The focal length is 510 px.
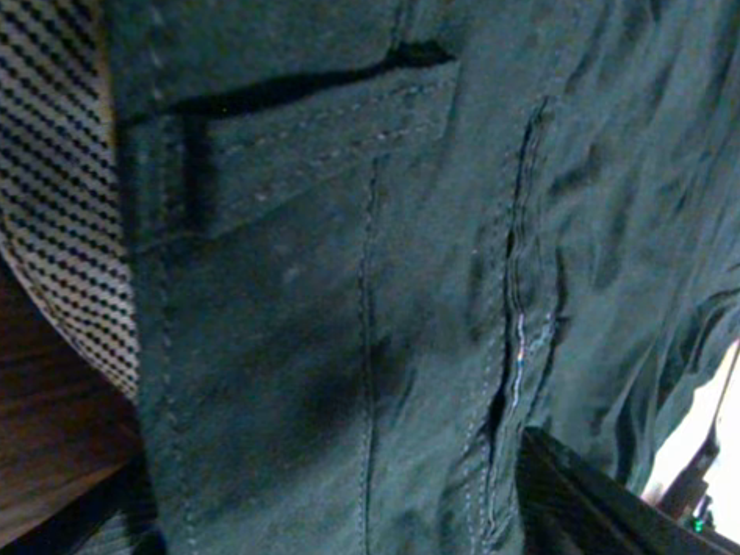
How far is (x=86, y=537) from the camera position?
0.196ft

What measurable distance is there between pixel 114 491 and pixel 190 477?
0.43 inches

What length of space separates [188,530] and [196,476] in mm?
11

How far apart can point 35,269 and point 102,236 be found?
0.012 meters

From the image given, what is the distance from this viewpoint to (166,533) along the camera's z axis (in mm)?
77

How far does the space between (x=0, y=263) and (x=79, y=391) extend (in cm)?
2.5

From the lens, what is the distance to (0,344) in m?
0.073

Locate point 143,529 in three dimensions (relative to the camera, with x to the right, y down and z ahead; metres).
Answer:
(-0.034, 0.037, 0.074)

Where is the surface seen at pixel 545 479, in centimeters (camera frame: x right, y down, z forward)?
(2.8, 3.2, 8.2)

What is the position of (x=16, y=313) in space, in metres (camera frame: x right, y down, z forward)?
(-0.052, 0.005, 0.073)

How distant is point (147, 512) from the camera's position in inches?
2.92

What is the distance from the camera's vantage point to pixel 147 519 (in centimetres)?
7.4

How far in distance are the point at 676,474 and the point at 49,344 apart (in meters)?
0.654

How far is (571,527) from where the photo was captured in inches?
2.89

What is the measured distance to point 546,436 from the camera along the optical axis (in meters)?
0.087

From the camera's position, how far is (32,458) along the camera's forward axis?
81 millimetres

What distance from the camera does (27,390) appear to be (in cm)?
7.7

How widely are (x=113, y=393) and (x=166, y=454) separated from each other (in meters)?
0.022
